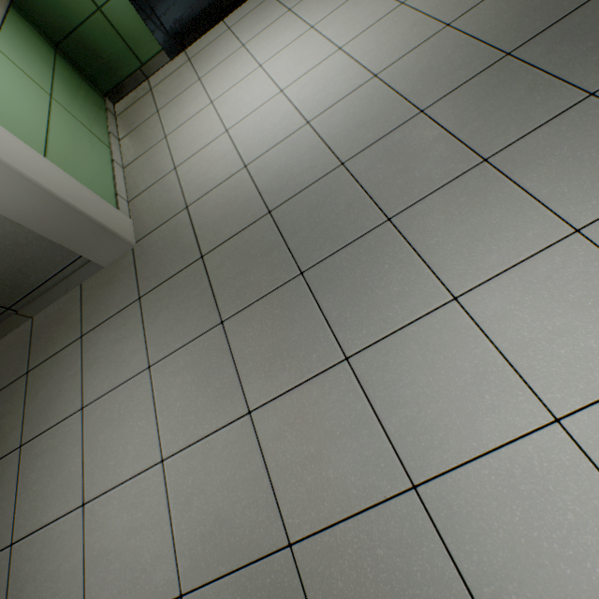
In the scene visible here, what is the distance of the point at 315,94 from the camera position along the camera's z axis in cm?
205

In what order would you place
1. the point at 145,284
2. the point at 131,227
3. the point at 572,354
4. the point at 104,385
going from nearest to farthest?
the point at 572,354 → the point at 104,385 → the point at 145,284 → the point at 131,227

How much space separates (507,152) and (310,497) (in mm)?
1697

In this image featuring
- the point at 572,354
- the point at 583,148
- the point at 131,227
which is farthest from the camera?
the point at 131,227

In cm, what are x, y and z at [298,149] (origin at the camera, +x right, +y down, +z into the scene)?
(-1, -96, 191)

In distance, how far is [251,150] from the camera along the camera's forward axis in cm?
209

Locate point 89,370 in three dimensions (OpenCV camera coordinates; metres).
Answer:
(-1.30, 0.44, 1.85)

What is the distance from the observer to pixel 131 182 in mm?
2549

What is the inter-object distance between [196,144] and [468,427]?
8.45 ft

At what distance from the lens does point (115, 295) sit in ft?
6.68

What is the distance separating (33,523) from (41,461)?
0.29 m

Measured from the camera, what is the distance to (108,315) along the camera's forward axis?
1981 millimetres

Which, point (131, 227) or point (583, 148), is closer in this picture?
point (583, 148)

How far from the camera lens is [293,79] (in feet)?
7.32

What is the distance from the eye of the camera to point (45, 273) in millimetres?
2086

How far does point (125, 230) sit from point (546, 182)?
2.45 m

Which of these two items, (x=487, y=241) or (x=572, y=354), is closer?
(x=572, y=354)

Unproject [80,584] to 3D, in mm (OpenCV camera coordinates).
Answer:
(-973, 1269, 1334)

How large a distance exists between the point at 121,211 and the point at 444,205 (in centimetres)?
220

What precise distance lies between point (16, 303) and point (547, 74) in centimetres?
352

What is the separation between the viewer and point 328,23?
2.34m

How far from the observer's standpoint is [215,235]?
1.89m

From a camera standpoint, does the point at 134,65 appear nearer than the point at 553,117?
No
